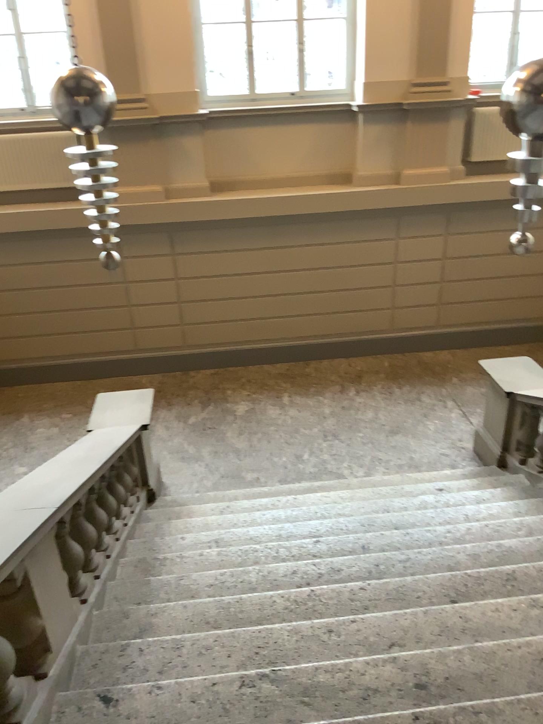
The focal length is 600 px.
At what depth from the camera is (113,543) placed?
393 centimetres

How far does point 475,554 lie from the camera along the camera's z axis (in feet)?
11.5

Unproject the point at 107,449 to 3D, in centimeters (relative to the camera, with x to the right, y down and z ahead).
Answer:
(-100, 59, 370)

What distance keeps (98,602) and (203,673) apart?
1006 millimetres

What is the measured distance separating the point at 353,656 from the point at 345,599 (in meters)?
0.53

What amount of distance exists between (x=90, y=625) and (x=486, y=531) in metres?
2.45

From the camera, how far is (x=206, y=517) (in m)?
4.56

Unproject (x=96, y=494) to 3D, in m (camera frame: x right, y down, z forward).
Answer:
(-1.01, 0.82, 3.50)

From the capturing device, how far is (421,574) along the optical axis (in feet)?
10.8

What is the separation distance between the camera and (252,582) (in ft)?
11.1

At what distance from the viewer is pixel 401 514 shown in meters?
4.34

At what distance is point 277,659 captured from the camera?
256cm

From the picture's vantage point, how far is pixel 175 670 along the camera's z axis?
253cm

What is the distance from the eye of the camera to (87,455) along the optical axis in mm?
3527

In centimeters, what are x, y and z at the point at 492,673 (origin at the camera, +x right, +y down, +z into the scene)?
(88, 126, 238)
